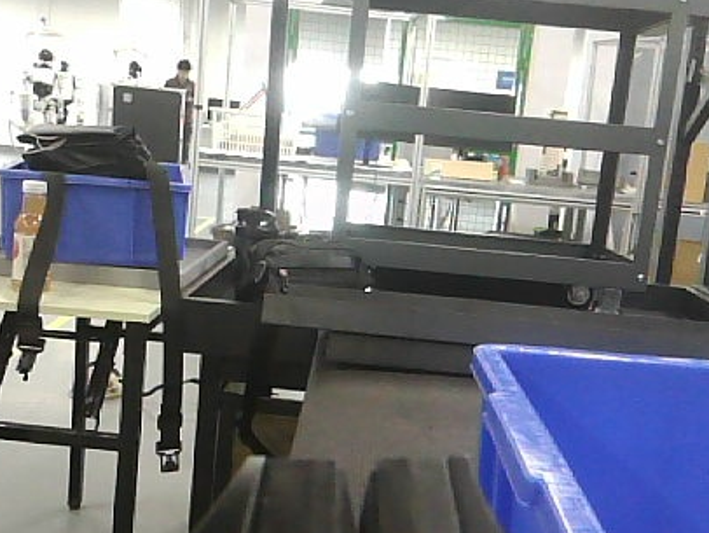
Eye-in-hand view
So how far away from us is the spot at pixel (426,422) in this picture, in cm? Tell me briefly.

About 99.0 cm from the camera.

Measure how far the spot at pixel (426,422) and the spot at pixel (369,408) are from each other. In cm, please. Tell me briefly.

Just about 7.7 cm.

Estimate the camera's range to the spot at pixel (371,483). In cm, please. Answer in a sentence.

That's 10.5 cm.

